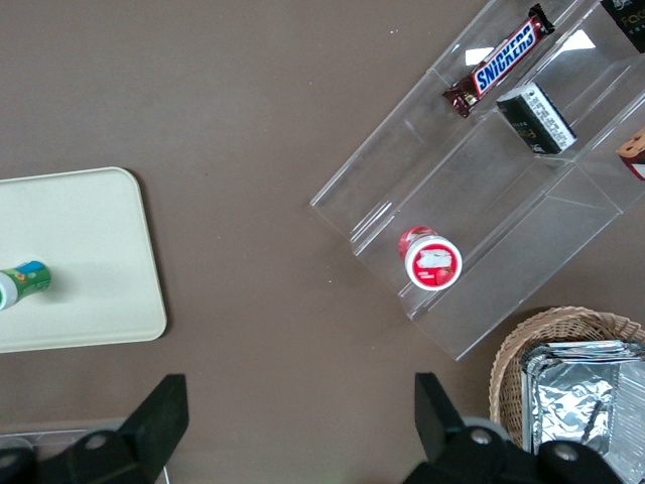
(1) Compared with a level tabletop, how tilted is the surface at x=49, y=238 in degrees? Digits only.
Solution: 0
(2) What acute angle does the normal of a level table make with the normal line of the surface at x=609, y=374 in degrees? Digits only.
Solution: 5
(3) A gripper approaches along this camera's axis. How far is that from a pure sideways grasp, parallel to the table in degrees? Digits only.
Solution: 77
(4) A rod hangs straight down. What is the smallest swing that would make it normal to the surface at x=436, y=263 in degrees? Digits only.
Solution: 2
